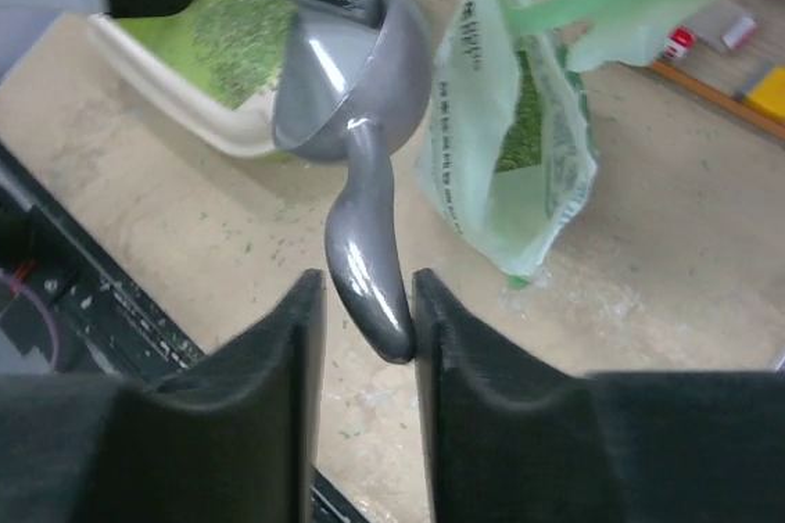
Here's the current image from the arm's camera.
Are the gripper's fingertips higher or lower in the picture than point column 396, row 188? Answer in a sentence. The gripper's fingertips are lower in the picture.
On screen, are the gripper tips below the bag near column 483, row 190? Yes.
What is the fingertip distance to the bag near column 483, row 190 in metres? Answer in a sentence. Distance from the claw tips to the bag is estimated at 0.222 m.
